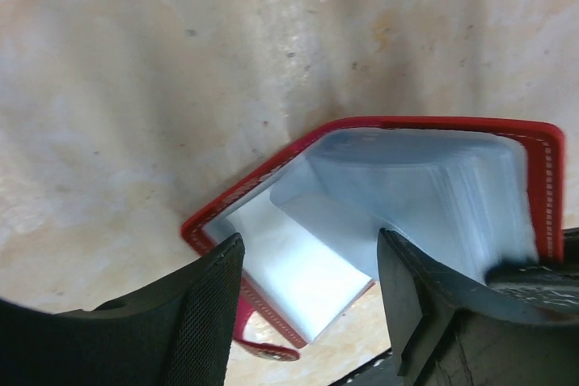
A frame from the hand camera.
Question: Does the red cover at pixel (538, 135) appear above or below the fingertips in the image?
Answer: In the image, the red cover at pixel (538, 135) is above the fingertips.

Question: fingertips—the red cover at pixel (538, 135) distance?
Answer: The distance separating the red cover at pixel (538, 135) from the fingertips is 3.5 inches.

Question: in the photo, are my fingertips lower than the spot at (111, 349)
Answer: No.

